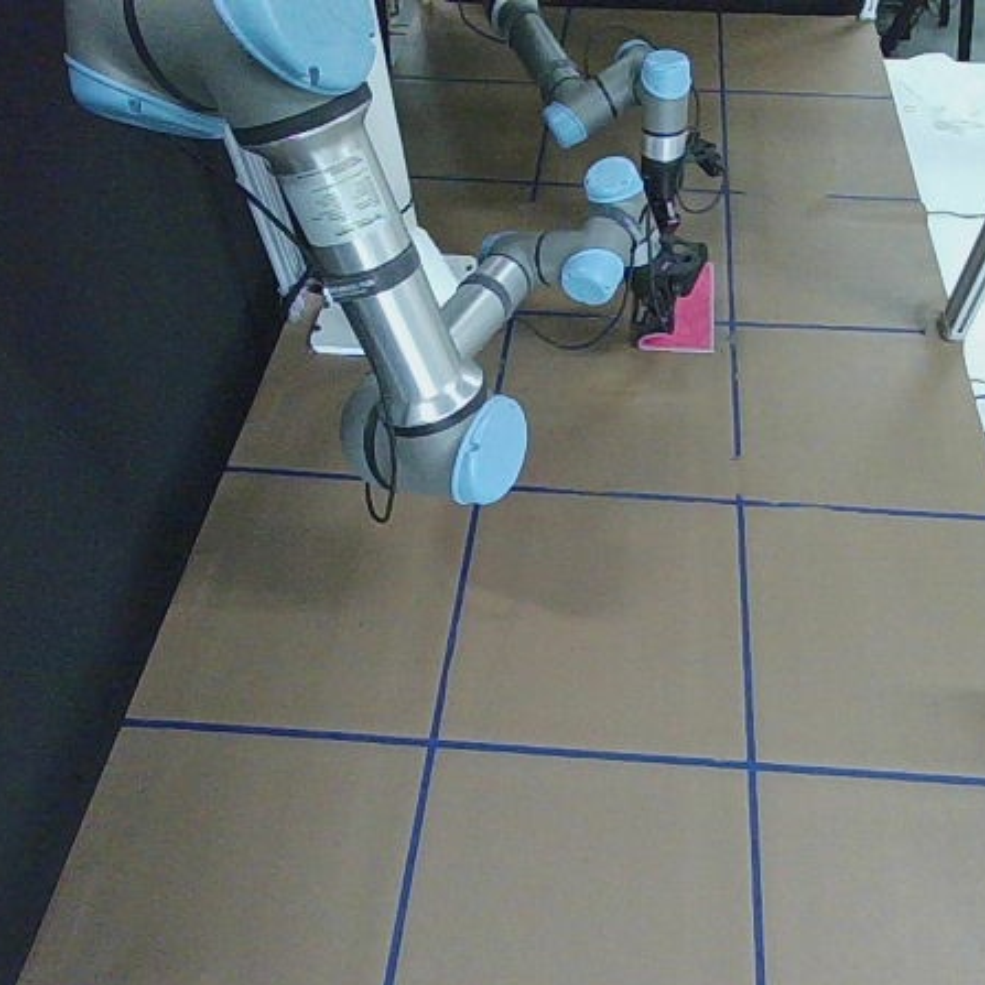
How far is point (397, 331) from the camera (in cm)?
76.4
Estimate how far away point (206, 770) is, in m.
1.005
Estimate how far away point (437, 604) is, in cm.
113.5
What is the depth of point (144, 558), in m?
1.234
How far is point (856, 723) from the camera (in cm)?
103.8
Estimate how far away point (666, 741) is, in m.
1.025
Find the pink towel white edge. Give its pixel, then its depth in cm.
(695, 331), 144.6 cm
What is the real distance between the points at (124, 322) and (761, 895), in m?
1.092
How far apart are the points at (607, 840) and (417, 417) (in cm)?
53.7
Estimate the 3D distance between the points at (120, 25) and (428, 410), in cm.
38.0
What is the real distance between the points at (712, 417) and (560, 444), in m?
0.257
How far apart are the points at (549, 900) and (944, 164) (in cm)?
186.4
